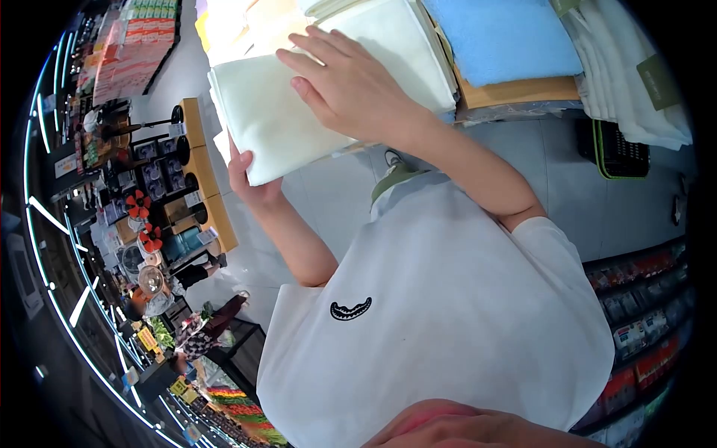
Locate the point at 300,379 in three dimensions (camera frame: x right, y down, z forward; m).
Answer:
(-0.060, 0.168, 0.220)

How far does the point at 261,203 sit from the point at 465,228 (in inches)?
12.23

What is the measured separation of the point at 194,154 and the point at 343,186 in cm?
181.9

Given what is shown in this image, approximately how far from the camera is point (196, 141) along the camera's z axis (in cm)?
194.4

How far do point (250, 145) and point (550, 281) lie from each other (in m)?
0.385

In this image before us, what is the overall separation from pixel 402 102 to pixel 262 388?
1.226ft

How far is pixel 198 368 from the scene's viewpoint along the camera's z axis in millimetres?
3099

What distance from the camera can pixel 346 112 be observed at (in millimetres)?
201

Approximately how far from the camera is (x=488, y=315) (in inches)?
7.50

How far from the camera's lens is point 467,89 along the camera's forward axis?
0.724 ft

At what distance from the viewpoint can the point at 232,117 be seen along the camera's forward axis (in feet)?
0.725

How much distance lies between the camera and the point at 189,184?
2.213 metres

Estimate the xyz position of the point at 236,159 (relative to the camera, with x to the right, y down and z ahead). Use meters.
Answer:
(-0.146, -0.092, 0.250)

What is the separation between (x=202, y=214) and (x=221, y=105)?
2.639 m

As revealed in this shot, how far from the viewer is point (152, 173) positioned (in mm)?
1781

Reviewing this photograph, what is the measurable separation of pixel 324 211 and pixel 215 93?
1639 mm

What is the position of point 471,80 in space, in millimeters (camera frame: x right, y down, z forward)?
(126, -164, 182)

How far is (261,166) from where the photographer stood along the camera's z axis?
0.847 feet
